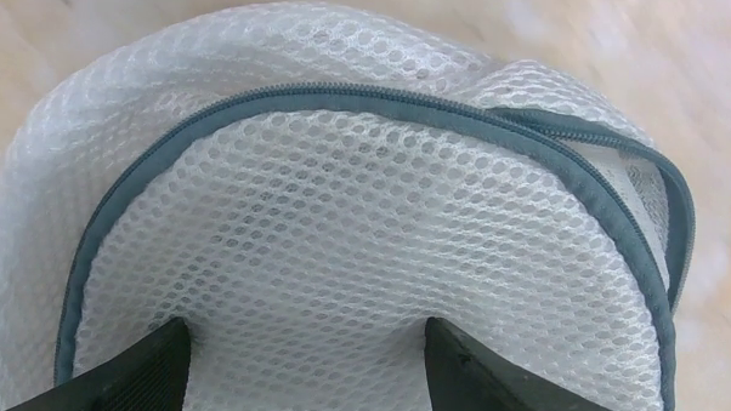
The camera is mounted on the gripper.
The bag located at [304, 180] sits 1.9 inches from the gripper's fingertips.
